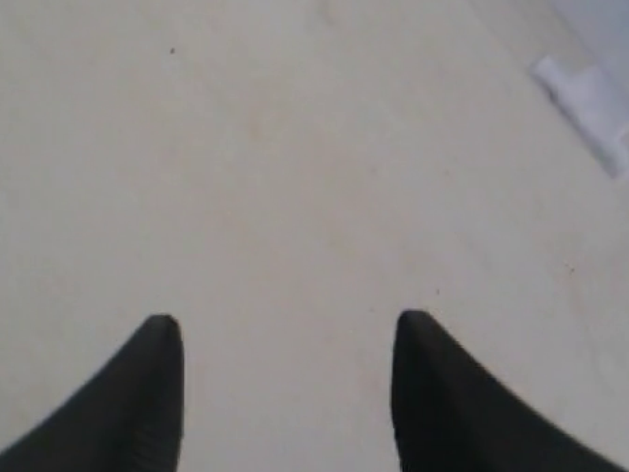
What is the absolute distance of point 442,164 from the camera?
0.297 meters

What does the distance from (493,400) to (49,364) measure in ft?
0.877

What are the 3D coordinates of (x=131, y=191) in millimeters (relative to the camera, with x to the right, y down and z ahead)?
(-84, -20, 306)

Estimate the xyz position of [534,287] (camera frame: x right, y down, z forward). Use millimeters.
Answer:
(95, 22, 298)

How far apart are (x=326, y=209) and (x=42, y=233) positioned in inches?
5.17

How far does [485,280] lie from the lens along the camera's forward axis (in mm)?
299

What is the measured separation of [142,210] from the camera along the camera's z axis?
0.306m

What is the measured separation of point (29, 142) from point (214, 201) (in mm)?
91

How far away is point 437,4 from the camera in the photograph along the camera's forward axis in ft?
0.961

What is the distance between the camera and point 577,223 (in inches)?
11.65

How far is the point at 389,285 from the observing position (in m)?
0.302

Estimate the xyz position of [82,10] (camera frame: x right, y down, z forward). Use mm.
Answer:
(-107, -104, 301)

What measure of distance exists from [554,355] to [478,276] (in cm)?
4.6

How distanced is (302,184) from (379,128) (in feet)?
0.140

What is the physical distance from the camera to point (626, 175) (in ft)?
0.963

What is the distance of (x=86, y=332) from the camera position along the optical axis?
1.017 feet

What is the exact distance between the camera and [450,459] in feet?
0.260

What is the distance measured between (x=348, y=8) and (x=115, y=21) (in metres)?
0.107
